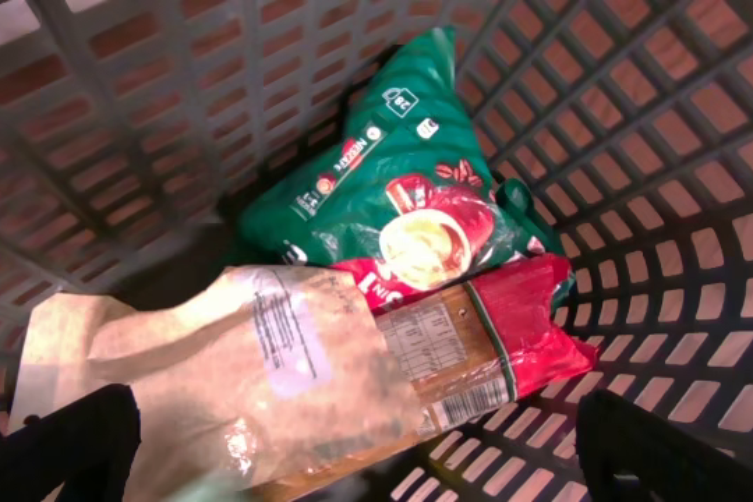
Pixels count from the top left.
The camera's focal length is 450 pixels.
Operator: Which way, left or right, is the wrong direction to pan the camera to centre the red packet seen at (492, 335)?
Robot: left
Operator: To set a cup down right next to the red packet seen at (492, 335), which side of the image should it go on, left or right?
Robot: right
